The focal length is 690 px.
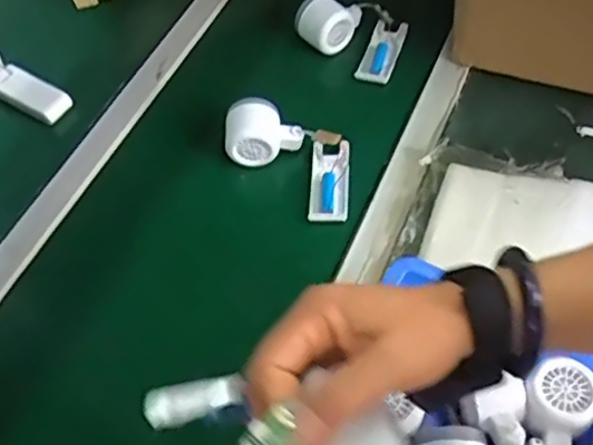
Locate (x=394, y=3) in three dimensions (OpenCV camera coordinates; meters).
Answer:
(0.117, -0.263, 0.824)

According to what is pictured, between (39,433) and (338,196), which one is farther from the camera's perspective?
(39,433)

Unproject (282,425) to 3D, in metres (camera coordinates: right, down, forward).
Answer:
(-0.006, 0.093, 0.319)

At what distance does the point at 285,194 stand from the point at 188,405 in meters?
0.454

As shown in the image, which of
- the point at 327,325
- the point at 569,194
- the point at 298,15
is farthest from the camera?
the point at 298,15

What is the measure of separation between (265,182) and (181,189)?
103 mm

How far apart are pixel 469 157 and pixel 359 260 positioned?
165mm

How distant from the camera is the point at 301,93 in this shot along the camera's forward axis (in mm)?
840

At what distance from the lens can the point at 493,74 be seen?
812mm

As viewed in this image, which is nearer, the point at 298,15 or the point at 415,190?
the point at 415,190

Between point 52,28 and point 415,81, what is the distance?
0.502 metres

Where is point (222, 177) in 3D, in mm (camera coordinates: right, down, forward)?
(-83, -50, 775)

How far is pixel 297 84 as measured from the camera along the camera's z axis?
0.842 metres

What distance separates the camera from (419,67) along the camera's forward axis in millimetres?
794

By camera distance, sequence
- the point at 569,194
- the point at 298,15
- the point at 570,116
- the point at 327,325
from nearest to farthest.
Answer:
the point at 327,325
the point at 569,194
the point at 570,116
the point at 298,15

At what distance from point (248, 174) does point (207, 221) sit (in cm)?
7.6

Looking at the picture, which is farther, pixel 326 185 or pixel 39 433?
pixel 39 433

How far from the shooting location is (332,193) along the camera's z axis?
2.358 ft

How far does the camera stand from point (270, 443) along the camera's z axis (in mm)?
320

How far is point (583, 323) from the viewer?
372 mm

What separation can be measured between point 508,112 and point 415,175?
0.139m

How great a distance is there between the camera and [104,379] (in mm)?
825

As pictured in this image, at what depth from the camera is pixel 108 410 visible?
819mm
